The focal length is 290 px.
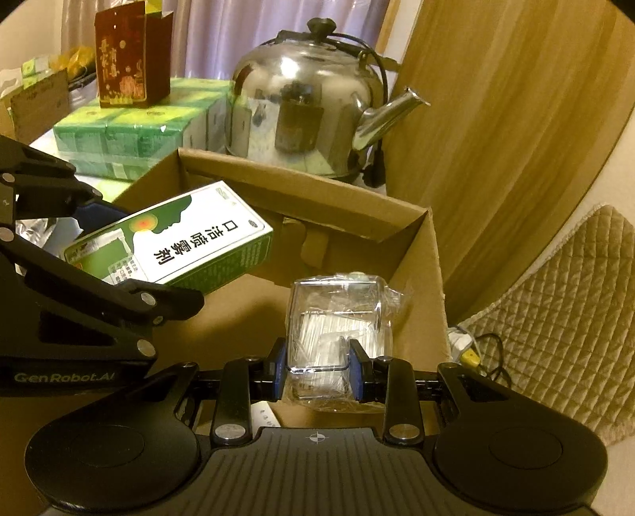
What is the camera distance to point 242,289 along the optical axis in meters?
0.286

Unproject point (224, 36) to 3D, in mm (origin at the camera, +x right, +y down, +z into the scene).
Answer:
(-373, -966, 892)

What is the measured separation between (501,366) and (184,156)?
2.255ft

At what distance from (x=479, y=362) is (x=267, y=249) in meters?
0.603

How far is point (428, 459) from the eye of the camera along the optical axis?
0.049 meters

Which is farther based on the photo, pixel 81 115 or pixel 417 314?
pixel 81 115

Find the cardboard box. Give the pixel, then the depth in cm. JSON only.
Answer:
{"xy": [429, 254], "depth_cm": 18.6}

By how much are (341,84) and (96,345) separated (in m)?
0.359

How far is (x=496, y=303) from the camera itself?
626 millimetres

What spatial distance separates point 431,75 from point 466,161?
17.5cm

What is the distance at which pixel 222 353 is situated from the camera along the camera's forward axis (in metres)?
0.240

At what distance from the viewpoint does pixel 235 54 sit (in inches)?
38.30

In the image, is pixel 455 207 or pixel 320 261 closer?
pixel 320 261

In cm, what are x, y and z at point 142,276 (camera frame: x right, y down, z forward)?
(-8.2, 0.2, 12.4)

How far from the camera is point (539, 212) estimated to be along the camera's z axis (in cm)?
50.6

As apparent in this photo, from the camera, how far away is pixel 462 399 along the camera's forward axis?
6.6 centimetres

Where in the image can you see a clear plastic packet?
(337, 317)

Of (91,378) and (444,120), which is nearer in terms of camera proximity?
(91,378)

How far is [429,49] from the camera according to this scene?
1.122 ft
